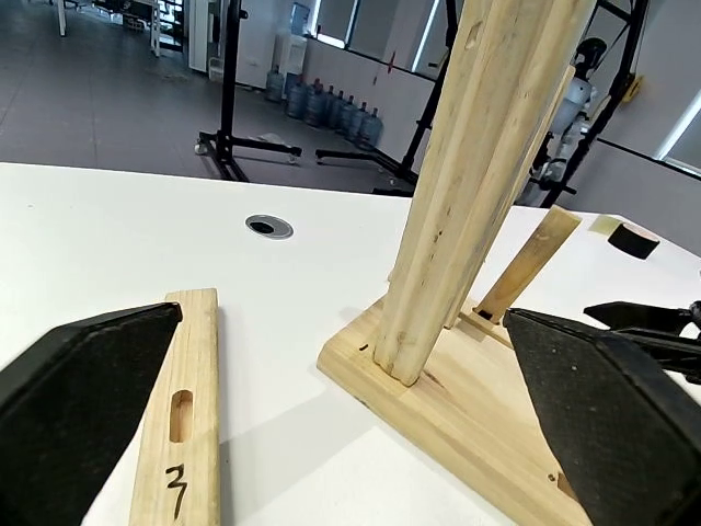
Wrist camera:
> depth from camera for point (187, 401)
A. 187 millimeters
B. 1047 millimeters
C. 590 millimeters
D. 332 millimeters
A. 187 millimeters
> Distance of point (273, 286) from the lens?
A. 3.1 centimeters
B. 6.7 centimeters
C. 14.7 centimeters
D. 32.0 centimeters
D. 32.0 centimeters
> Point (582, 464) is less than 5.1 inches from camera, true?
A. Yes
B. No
A. Yes
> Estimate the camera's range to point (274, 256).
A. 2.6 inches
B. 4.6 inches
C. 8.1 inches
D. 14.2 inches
D. 14.2 inches
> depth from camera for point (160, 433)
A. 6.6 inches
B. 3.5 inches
A. 6.6 inches
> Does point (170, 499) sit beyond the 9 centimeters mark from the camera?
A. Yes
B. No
A. Yes
